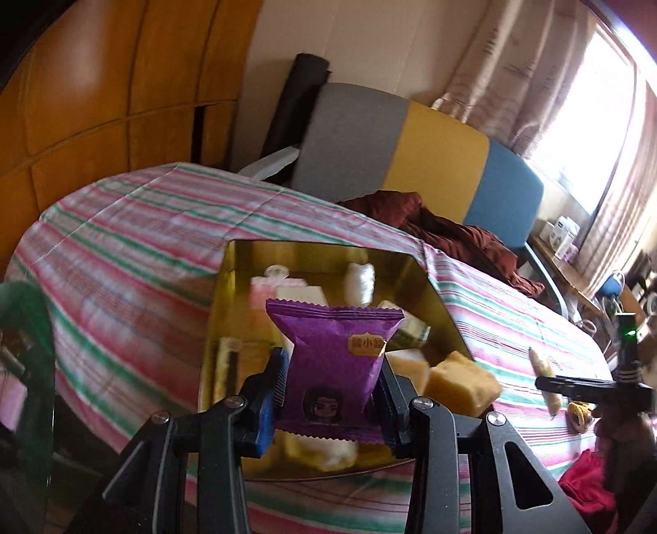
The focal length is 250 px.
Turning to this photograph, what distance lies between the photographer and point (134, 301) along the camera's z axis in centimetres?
25.8

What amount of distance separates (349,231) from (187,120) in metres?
0.925

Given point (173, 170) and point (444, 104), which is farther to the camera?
point (444, 104)

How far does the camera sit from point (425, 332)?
0.295 m

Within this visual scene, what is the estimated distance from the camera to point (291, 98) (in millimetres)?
895

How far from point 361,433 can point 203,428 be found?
59 millimetres

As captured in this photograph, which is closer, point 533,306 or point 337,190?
point 533,306

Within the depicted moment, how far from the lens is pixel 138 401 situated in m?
0.177

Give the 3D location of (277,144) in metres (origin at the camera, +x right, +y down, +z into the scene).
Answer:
(-0.226, -0.655, 1.008)

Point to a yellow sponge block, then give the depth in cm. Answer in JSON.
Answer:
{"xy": [462, 384], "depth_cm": 19.7}

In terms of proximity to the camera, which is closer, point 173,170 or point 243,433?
point 243,433

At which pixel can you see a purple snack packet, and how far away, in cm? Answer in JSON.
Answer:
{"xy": [334, 366], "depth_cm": 9.0}

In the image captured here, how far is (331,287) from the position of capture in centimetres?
36.2

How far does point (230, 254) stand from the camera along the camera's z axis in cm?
30.9

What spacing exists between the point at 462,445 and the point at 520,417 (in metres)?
0.346

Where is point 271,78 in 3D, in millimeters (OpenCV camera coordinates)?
(-293, -1111, 974)

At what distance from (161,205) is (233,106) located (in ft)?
3.326

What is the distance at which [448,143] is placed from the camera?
0.828 meters

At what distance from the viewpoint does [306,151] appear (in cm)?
95.6

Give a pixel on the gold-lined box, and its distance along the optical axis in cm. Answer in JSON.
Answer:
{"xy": [435, 296], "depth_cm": 32.4}
